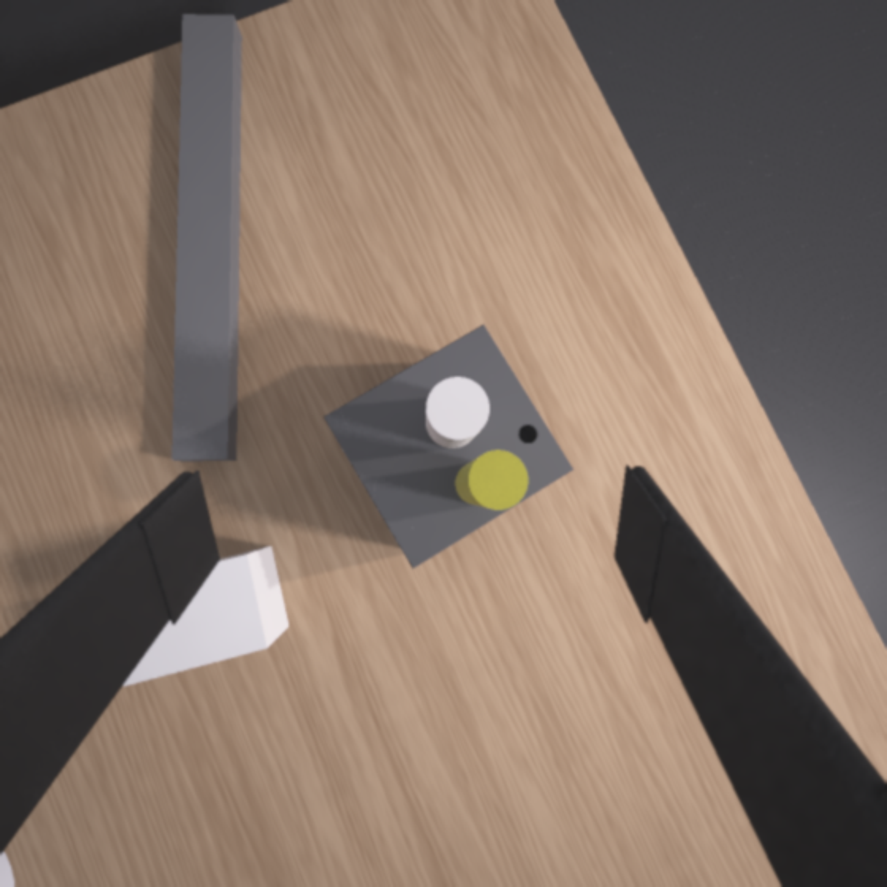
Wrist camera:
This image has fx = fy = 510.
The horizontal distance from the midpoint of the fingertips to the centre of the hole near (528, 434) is 5.7 centimetres.
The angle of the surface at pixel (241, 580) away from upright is 90°.
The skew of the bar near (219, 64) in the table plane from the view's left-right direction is 88°.
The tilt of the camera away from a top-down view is 6°.
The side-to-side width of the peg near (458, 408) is 2.3 centimetres.
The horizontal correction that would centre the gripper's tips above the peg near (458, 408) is 3.9 centimetres.
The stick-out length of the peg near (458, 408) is 3.7 centimetres.
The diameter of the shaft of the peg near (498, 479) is 1.9 centimetres.
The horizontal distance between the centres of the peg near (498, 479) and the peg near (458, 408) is 2.9 centimetres.
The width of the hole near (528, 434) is 0.9 centimetres.
